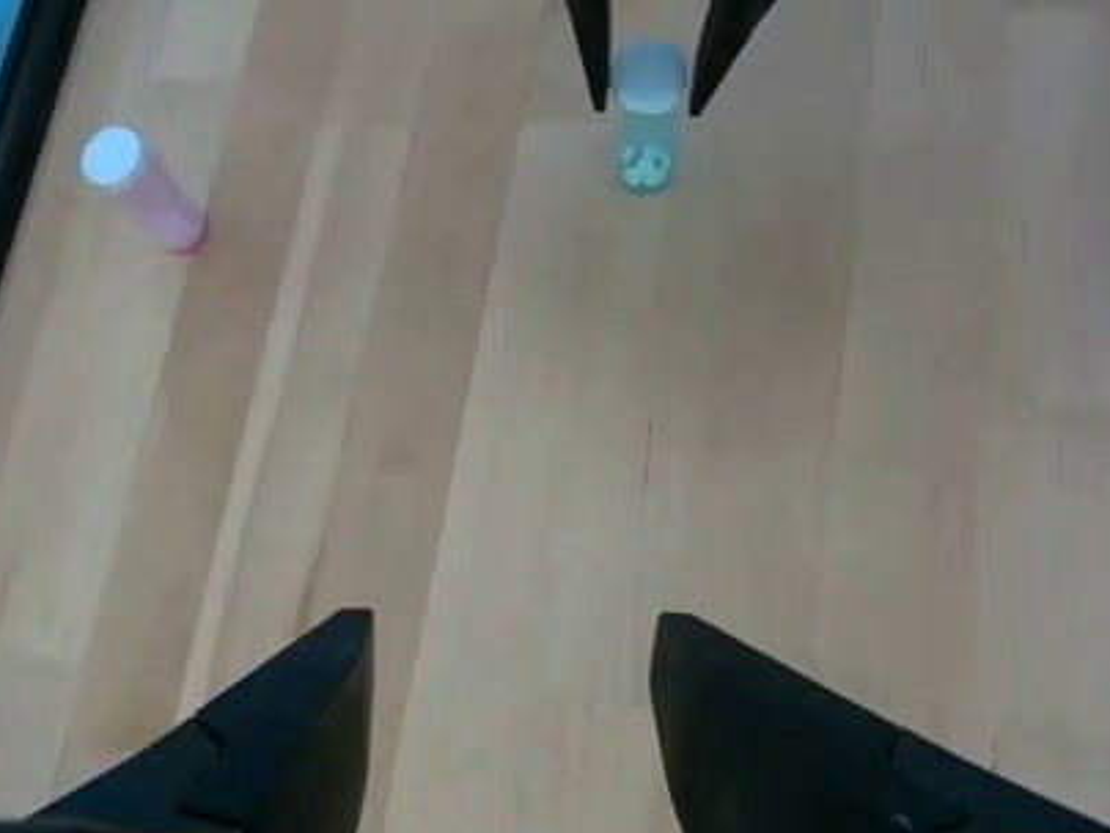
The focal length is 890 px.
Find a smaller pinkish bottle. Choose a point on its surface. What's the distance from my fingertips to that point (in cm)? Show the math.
Where the fingertips would meet: at (518, 659), depth ~ 11.0 cm
Smaller pinkish bottle: at (127, 169), depth ~ 35.3 cm
Ahead = object depth - fingertip depth = 35.3 - 11.0 = 24.3 cm
Right of the fingertips ~ -13.3 cm
Down from the fingertips ~ -15.3 cm
Total distance = sqrt(ahead**2 + right**2 + down**2) = sqrt(24.3**2 + (-13.3)**2 + (-15.3)**2) = 31.6 cm
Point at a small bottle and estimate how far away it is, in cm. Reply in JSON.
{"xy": [652, 59], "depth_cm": 31.1}
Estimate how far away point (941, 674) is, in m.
0.30
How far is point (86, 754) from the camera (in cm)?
36.5
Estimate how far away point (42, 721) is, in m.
0.37
